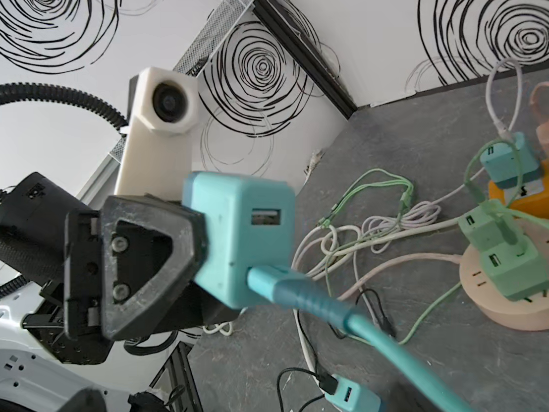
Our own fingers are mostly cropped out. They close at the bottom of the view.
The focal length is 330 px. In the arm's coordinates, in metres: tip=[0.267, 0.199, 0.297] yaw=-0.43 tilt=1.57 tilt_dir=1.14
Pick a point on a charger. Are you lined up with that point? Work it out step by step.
Charger: pixel (239, 235)
Going straight down, the gripper lands: below the picture
Offset right in the picture ≈ 0.026 m
Offset up in the picture ≈ 0.026 m
Picture right, in the arm's axes = (cos(yaw), sin(yaw)) = (cos(-0.43), sin(-0.43)) = (0.909, -0.417)
Picture up, in the arm's axes = (-sin(yaw), cos(yaw)) = (0.417, 0.909)
Move = offset right × picture right + offset up × picture up = 0.026 × (0.909, -0.417) + 0.026 × (0.417, 0.909) = (0.034, 0.013) m
Goal = tip + move = (0.267, 0.199) + (0.034, 0.013) = (0.301, 0.212) m
Distance to move = √(0.034² + 0.013²) = 0.036 m
Lined up (within 0.02 m)? 0.036 ≥ 0.02, so no
